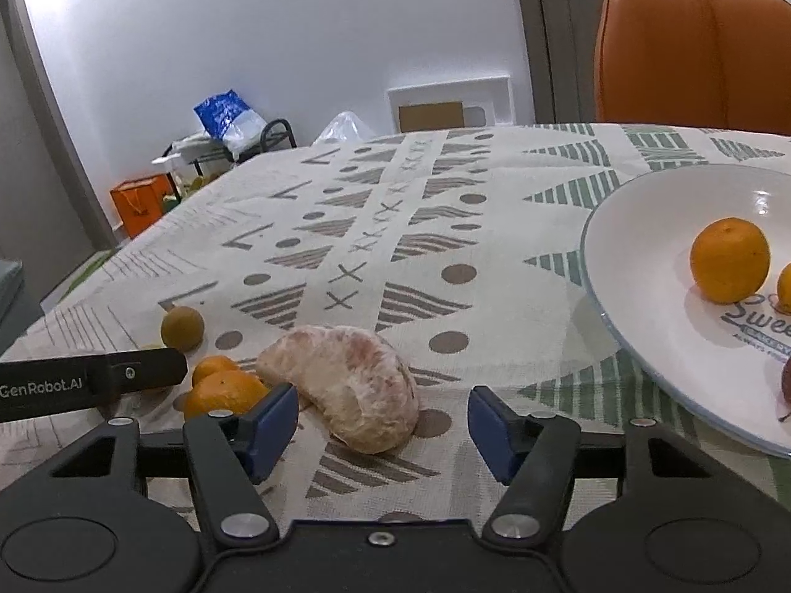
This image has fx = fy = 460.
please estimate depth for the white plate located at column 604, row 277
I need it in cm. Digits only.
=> 17.5
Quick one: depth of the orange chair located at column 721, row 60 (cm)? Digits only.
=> 50.0
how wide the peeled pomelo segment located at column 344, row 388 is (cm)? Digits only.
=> 4.2
